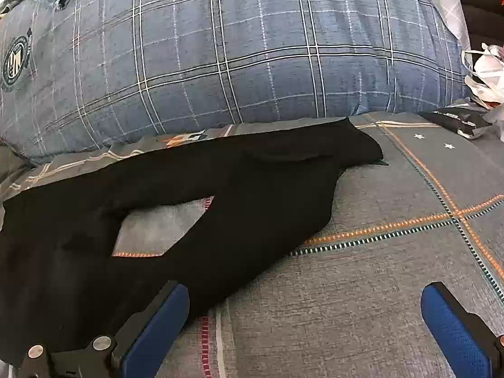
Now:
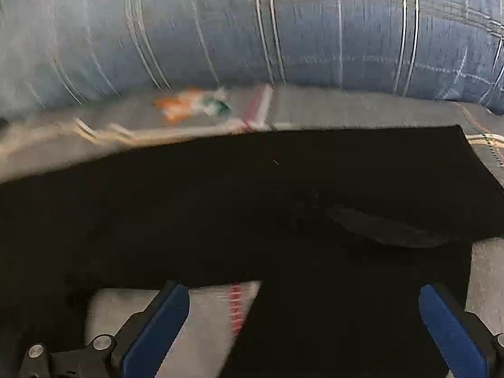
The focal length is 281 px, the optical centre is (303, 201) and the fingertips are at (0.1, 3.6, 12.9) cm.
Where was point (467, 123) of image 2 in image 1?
[363, 120]
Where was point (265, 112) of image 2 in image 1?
[228, 132]
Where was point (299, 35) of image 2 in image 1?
[247, 89]
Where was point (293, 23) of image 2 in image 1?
[242, 82]
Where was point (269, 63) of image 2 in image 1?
[231, 111]
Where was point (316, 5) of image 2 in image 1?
[254, 68]
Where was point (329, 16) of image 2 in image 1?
[263, 74]
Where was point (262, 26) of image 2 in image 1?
[223, 86]
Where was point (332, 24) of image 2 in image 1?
[266, 78]
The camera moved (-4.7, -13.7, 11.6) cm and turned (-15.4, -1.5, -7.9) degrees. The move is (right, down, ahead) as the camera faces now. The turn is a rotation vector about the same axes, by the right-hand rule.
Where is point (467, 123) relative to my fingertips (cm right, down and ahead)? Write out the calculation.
Match in image 1: (363, 120)
Lens distortion: too large to triangulate
Depth ≈ 26.5 cm
Right of the camera ≈ 18.1 cm
Down from the camera ≈ -8.6 cm
Offset = (right, down, depth) − fingertips = (18.1, -8.6, 26.5) − (0.1, 3.6, 12.9) = (18.0, -12.2, 13.6) cm
Would the fingertips close on that exact spot? no
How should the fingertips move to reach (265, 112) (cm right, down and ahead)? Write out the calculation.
Match in image 1: (228, 132)
Lens distortion: small
Without the rotation = (228, 132) rotated by (15.4, 1.5, 7.9) degrees = (244, 34)
Shift in y = 34 − 112 = -78 px
Pixels from centre = 34 − 201 = -167 px
Depth = (focal length × move down − pixels from centre × move ahead) ÷ shift = (281 × (-13.7) − (-167) × 11.6) ÷ (-78) = (-3849.7 − (-1937.2)) ÷ (-78) = -1912.5 ÷ (-78) = 24.5 cm
Right of the camera ≈ -3.4 cm
Down from the camera ≈ -8.1 cm
Offset = (right, down, depth) − fingertips = (-3.4, -8.1, 24.5) − (0.1, 3.6, 12.9) = (-3.5, -11.7, 11.6) cm
Would the fingertips close on that exact spot? no
